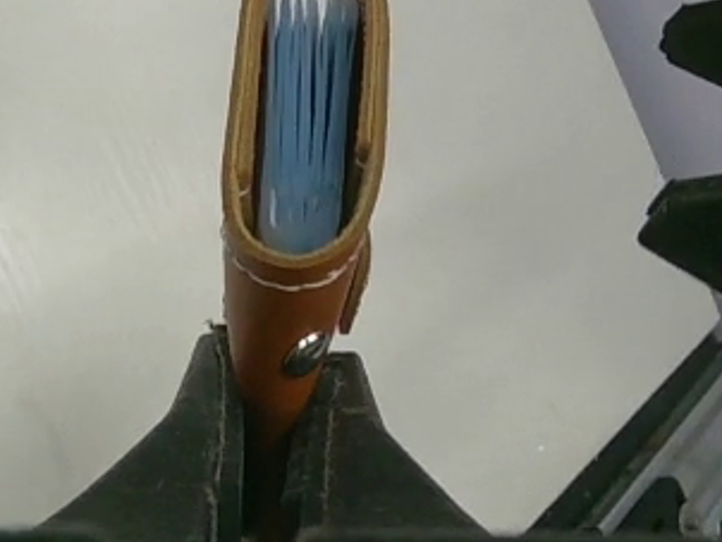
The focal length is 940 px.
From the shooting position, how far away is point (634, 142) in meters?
0.719

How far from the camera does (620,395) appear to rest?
61.6 centimetres

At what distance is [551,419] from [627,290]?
0.144 metres

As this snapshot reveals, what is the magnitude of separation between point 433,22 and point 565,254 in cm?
17.1

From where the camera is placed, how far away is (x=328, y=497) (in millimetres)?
86

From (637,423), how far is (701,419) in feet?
0.263

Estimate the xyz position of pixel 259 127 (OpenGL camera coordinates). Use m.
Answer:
(-0.013, 0.018, -0.118)

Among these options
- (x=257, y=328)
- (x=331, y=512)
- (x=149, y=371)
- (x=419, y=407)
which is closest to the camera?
(x=331, y=512)

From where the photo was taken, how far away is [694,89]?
71.4cm

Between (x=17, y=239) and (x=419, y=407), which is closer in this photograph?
(x=17, y=239)

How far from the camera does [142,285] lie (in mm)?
384

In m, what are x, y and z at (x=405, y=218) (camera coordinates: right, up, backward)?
(0.024, 0.029, -0.510)

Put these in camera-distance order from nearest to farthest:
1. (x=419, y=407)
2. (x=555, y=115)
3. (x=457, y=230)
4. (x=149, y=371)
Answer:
(x=149, y=371) → (x=419, y=407) → (x=457, y=230) → (x=555, y=115)

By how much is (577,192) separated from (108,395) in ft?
1.262

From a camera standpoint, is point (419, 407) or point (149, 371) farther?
point (419, 407)

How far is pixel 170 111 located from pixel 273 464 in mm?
341

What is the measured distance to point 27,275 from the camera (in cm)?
35.0

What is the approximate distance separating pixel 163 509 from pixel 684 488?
615 millimetres

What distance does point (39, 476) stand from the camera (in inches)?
13.18

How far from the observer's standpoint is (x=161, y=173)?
1.324 ft

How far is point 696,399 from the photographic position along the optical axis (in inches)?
26.79

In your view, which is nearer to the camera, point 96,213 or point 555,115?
point 96,213

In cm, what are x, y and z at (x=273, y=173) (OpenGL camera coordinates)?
(-1.0, 1.2, -11.2)
